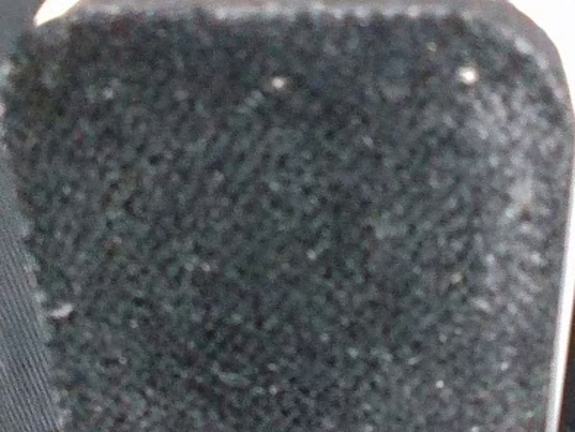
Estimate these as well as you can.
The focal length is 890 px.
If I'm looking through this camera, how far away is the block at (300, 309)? Close to 8 centimeters.
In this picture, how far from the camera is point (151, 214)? Depth: 8 centimeters.
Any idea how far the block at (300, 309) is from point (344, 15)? Looks like 3 centimeters.
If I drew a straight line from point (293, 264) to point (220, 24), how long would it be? About 2 centimeters apart.
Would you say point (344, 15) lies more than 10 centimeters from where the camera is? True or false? false
